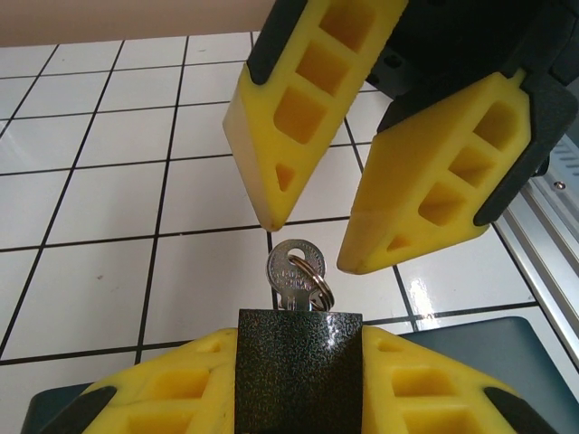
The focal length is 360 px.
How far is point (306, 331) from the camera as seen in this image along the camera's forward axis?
8.6cm

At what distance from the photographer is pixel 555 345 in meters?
0.251

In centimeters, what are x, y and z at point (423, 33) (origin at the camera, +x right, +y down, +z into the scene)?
(4.3, -5.9, 11.3)

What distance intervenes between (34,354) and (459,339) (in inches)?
11.06

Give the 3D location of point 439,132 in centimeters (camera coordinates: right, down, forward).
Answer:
(4.0, -2.3, 9.5)

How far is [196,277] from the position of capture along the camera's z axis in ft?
0.955

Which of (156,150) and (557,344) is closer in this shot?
(557,344)

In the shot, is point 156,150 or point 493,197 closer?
point 493,197

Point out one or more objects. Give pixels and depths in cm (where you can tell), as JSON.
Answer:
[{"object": "key", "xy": [294, 267], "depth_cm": 10.1}, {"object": "padlock", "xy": [298, 372], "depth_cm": 8.2}, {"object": "thin split ring", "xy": [318, 283]}]

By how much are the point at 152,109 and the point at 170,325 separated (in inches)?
11.29

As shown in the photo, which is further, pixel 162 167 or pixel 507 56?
pixel 162 167

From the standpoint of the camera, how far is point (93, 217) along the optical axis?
333mm

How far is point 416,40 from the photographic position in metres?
0.117

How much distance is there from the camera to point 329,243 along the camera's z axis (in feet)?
1.015

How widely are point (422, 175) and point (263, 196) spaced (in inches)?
1.62

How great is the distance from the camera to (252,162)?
0.088m

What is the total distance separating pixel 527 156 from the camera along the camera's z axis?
93 mm

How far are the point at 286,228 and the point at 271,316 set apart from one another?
23.4 centimetres
